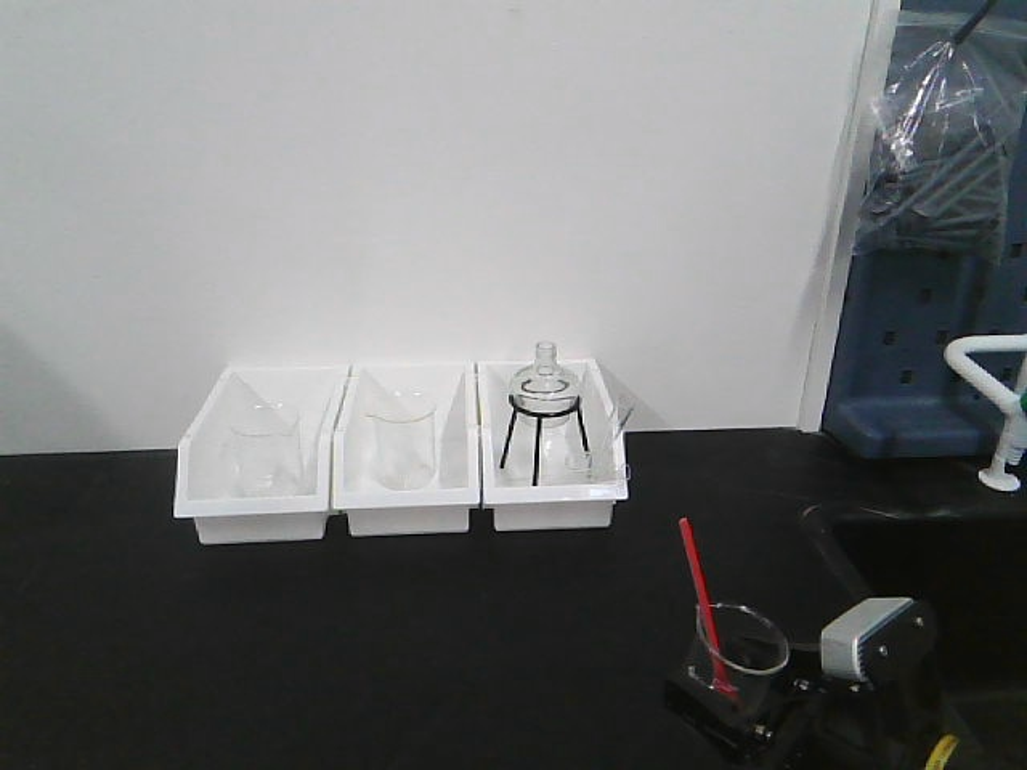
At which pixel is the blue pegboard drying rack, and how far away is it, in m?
(896, 393), 1.054 m
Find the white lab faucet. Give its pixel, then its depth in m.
(998, 477), 0.948 m
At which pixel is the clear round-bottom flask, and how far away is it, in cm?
(543, 395), 89.8 cm
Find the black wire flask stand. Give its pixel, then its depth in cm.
(536, 437), 103.8 cm
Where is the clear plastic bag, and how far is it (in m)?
(939, 169), 0.880 m
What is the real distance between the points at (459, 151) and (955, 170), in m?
0.557
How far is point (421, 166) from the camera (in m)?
0.916
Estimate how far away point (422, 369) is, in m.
1.011
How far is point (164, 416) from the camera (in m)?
1.026
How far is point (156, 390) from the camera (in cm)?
101.0
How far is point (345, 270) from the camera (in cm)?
95.4
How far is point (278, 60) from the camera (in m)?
0.863
